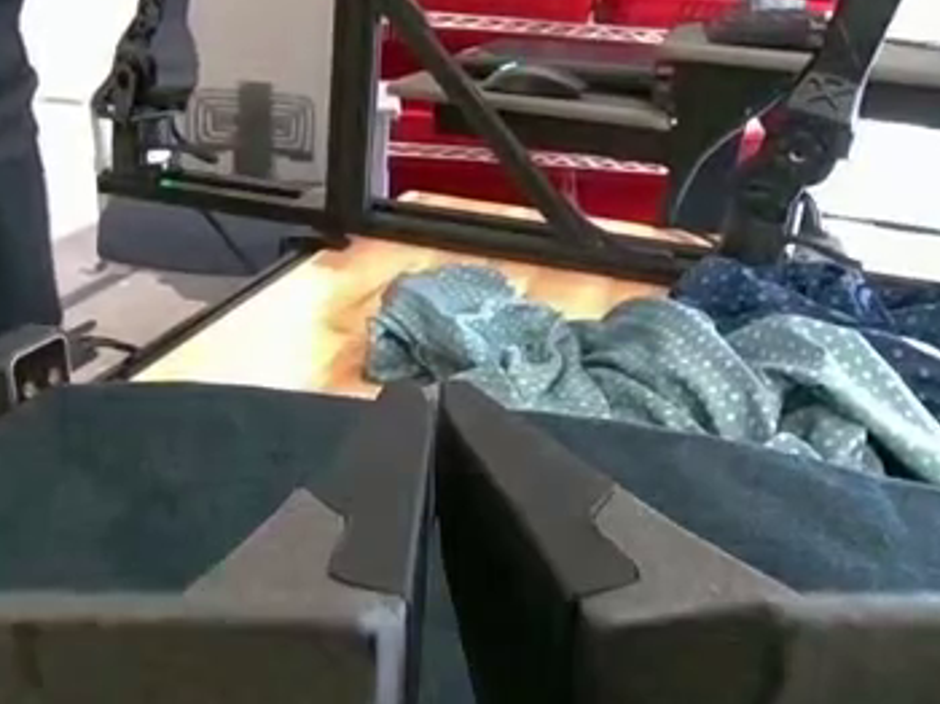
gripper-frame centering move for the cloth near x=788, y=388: 185 mm right, 134 mm down.
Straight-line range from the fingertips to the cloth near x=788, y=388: 342 mm.
